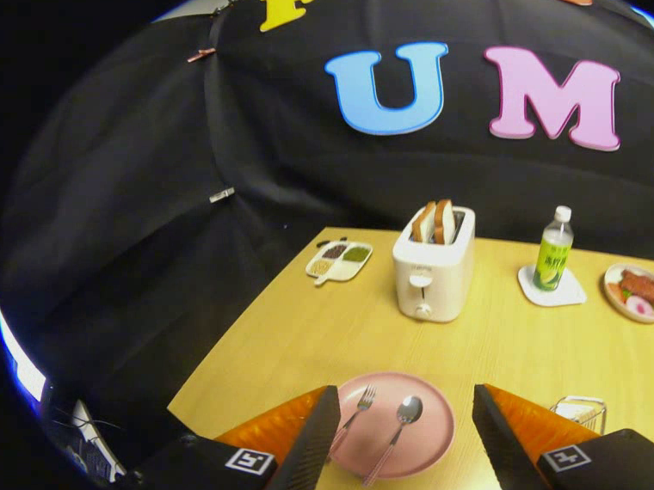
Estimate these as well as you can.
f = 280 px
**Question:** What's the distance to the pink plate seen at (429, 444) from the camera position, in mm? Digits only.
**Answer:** 273

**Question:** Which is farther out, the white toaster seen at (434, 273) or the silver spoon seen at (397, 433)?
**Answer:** white toaster

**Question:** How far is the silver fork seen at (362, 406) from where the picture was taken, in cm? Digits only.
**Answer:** 37.0

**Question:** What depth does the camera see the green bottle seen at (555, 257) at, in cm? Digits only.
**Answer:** 39.4

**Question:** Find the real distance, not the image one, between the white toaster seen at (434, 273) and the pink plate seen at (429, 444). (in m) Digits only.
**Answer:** 0.308

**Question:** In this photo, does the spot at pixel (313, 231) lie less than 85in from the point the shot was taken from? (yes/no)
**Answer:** yes

